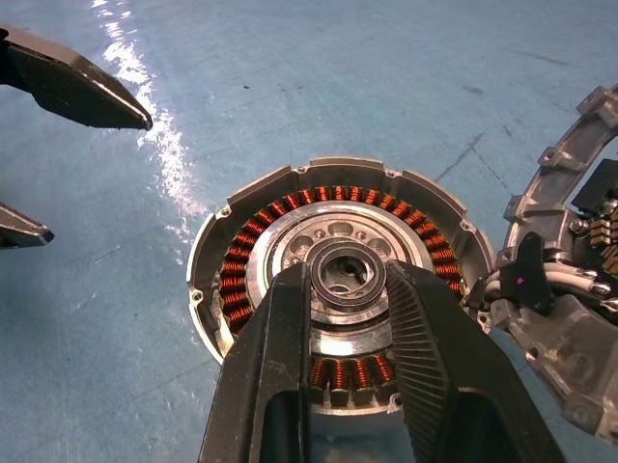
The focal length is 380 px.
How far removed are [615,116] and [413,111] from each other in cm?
13.7

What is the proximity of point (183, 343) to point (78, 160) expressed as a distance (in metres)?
0.139

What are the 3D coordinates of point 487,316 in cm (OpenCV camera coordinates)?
(5.2, 2.4, 10.7)

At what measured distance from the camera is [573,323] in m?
0.085

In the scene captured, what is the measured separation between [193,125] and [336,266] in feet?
0.495

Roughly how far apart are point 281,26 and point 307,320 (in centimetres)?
30.7

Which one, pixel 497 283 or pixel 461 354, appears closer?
pixel 461 354

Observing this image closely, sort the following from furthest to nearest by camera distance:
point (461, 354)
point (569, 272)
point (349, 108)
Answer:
point (349, 108), point (569, 272), point (461, 354)

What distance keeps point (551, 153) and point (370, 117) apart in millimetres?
126

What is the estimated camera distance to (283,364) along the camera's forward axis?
0.064m

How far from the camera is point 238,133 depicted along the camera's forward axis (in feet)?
0.733

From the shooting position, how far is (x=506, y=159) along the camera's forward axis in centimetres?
19.7

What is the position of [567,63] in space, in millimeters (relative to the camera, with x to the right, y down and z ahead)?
(177, -115, 252)

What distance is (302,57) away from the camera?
0.910 ft

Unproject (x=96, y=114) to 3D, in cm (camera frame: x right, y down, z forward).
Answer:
(-7.8, -4.5, 14.1)

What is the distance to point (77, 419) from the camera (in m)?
0.130

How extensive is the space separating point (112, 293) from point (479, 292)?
141mm

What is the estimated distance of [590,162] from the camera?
10.3 centimetres

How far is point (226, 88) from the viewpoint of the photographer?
258 mm

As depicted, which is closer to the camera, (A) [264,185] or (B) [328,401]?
(B) [328,401]

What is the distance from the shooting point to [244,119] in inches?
9.14

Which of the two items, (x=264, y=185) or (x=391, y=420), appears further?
(x=264, y=185)

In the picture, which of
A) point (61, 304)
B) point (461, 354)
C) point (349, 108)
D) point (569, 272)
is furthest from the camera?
point (349, 108)
